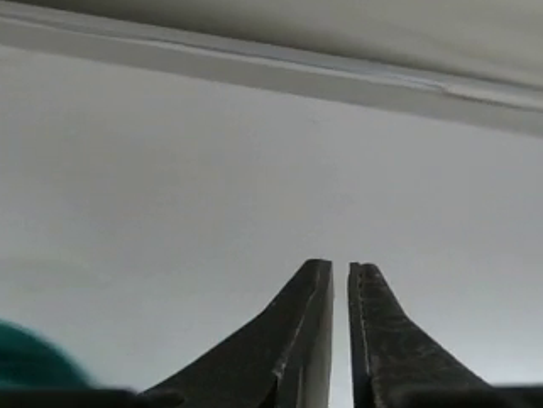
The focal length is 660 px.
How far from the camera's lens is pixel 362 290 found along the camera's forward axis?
4.71 inches

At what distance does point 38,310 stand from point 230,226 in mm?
114

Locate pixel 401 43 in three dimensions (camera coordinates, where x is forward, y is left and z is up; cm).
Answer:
(46.1, -9.2, 11.4)

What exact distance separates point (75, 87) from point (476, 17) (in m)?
0.263

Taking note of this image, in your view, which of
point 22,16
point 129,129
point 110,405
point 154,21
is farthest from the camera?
point 154,21

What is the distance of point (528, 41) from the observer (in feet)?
1.377

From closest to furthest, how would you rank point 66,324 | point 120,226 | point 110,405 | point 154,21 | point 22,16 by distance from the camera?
point 110,405, point 66,324, point 120,226, point 22,16, point 154,21

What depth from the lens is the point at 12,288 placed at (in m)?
0.387

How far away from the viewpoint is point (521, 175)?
415 millimetres

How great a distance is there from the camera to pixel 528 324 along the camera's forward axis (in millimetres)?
372

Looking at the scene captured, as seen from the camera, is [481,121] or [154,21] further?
[154,21]

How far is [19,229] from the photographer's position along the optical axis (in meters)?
0.403

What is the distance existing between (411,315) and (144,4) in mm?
306

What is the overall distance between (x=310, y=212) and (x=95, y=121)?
0.148m

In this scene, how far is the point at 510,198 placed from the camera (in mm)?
408

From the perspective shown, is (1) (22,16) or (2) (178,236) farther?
(1) (22,16)

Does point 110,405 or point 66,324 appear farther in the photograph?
point 66,324

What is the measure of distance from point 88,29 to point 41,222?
0.150 metres

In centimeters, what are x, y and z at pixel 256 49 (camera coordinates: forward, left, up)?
(47.3, 1.0, 10.8)

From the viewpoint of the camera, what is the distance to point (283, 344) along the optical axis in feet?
0.314

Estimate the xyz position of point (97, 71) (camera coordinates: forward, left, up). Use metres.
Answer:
(0.452, 0.112, 0.086)

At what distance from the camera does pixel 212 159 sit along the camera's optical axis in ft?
1.385

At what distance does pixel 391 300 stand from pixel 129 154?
0.331 meters
